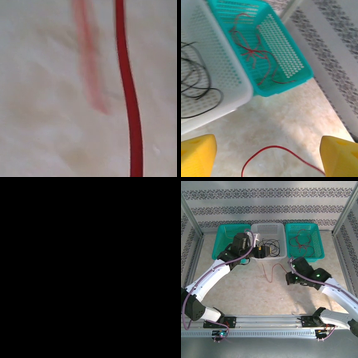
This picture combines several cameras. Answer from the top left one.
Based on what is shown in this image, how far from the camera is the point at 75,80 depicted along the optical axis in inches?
12.70

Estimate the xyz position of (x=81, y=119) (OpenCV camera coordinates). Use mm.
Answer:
(-6, 29, 311)

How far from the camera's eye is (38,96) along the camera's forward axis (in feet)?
1.10

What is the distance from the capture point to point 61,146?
313mm

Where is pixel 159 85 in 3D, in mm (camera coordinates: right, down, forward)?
(63, -3, 288)

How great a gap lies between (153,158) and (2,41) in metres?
0.20

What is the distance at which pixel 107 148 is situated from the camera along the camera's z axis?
29.4cm

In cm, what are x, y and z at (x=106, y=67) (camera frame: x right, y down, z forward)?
(1.8, -1.9, 31.2)

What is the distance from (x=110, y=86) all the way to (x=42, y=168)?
102 millimetres

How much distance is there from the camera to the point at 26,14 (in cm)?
36.3

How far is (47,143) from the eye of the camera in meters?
0.32

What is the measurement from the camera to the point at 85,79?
0.32 m

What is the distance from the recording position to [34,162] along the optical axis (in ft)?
1.05

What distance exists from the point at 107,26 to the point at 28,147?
141mm

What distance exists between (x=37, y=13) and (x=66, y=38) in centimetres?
4.6

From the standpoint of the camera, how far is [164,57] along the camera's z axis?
291 millimetres
